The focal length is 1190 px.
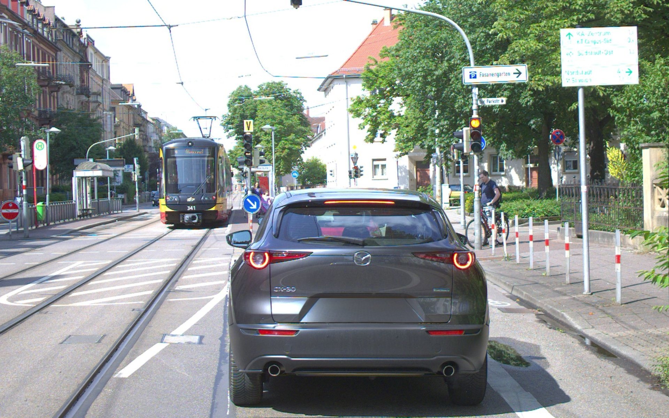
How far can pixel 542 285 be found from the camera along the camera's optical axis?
58.2ft

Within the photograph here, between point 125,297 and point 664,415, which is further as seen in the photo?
point 125,297

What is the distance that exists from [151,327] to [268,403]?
5.28 m

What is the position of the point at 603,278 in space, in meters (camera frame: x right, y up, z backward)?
(4.15, -1.12, -18.30)

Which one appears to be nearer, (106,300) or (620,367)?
(620,367)

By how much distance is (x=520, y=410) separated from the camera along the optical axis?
8429 mm

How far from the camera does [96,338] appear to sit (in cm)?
1216

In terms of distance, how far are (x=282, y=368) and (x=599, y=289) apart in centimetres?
871

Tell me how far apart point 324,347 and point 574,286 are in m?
10.3

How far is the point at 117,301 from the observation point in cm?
1615

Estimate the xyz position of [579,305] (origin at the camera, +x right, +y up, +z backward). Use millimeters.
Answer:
(3109, -1260, -14993)

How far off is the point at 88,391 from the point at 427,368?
9.13 ft

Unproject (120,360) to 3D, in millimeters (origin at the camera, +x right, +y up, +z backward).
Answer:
(-1918, -1393, -10784)

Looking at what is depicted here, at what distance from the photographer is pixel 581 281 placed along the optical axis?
56.8 ft

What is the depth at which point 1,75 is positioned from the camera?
74.4 m

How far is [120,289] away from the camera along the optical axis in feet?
59.3

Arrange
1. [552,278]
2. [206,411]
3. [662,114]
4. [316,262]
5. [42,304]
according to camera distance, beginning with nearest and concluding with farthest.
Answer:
1. [316,262]
2. [206,411]
3. [42,304]
4. [552,278]
5. [662,114]

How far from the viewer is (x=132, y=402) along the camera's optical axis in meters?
8.47

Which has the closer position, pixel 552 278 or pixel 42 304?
pixel 42 304

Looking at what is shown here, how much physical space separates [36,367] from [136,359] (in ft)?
2.83

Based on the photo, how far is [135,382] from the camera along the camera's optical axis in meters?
9.33

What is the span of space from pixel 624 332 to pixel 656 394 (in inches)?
142

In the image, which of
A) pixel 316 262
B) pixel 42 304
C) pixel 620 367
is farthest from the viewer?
pixel 42 304
